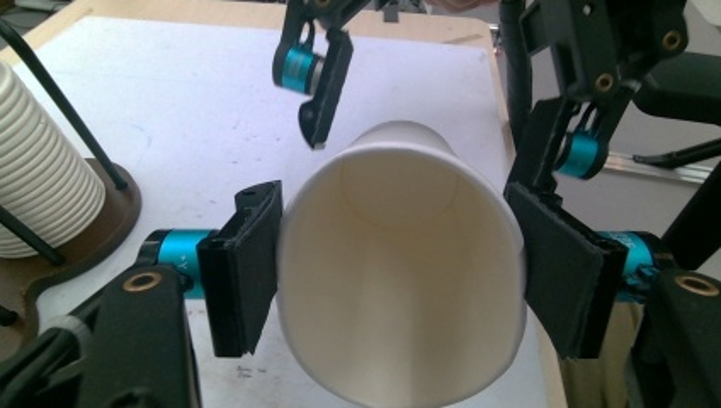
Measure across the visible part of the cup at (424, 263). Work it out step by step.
Real span ≈ 5.8 cm
Edges: (279, 263), (522, 263)
Apparent span = 522 - 279 = 243 px
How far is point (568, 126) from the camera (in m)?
0.130
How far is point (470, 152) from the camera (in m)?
0.314
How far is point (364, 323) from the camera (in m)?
0.106
